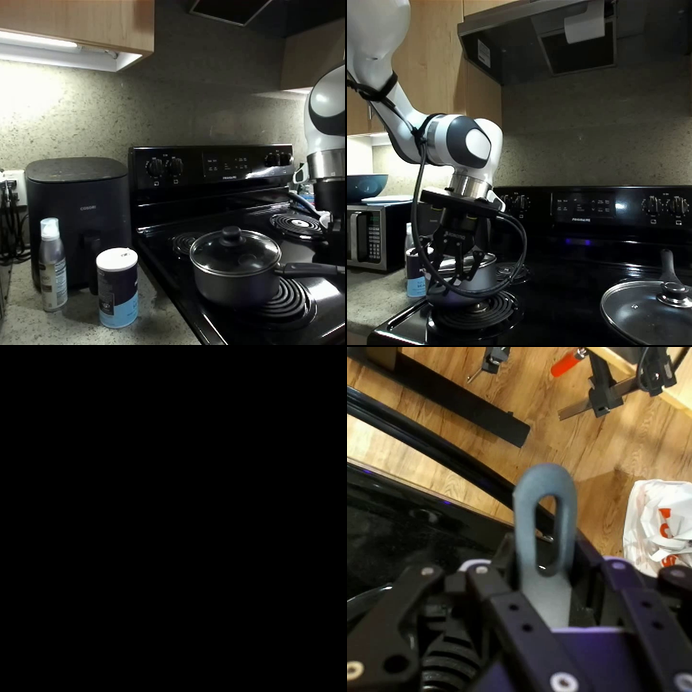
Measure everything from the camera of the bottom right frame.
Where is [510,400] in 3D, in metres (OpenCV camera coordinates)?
(-0.031, -0.417, 1.231)

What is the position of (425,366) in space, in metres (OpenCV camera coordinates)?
(-0.289, -0.470, 1.057)

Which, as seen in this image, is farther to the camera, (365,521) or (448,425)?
(448,425)

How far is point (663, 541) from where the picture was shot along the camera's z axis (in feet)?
4.00

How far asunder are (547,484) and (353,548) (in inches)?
6.71

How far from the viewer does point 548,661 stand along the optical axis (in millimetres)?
75

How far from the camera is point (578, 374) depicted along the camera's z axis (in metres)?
1.32

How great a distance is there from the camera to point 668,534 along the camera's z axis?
121.2cm

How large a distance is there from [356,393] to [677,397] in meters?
0.39

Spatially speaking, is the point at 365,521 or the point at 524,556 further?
the point at 365,521

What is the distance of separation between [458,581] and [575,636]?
46mm

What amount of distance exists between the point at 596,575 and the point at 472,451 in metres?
1.10

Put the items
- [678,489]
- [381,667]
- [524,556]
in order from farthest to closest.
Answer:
[678,489] > [524,556] > [381,667]

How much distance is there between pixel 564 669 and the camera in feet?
0.24

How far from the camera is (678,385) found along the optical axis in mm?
469

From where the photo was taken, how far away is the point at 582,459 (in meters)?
1.36

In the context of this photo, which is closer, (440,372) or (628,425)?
(440,372)

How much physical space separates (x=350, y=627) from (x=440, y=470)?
0.96 m

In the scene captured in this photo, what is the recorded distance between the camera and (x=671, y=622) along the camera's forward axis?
96mm

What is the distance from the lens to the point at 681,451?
154.1cm

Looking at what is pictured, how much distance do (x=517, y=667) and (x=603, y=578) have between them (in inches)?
2.74

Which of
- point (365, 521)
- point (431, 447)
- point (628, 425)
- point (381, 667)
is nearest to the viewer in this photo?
point (381, 667)

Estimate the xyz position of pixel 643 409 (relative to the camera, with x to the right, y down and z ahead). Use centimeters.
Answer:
(48.0, -43.4, 144.6)
